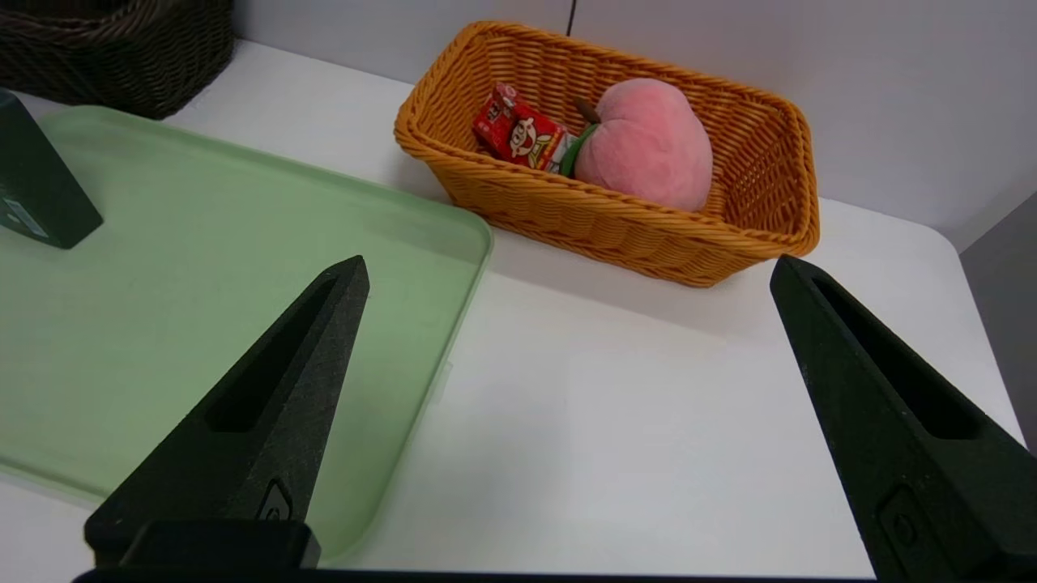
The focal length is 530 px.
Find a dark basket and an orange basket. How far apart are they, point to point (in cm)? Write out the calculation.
Dark basket: at (127, 55), depth: about 38.6 cm
Orange basket: at (689, 248), depth: about 35.9 cm
Gap in the image plane: about 43.2 cm
Depth gap = 38.6 - 35.9 = 2.7 cm
Total distance = sqrt(gap in the image plane^2 + depth gap^2) = sqrt(43.2^2 + 2.7^2) = 43.3 cm
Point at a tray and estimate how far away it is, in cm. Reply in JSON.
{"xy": [134, 312], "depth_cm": 33.6}
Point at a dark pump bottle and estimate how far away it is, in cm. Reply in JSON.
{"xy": [49, 211], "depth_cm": 33.7}
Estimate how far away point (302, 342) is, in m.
0.09
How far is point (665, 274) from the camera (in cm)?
40.5
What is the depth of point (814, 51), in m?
0.42
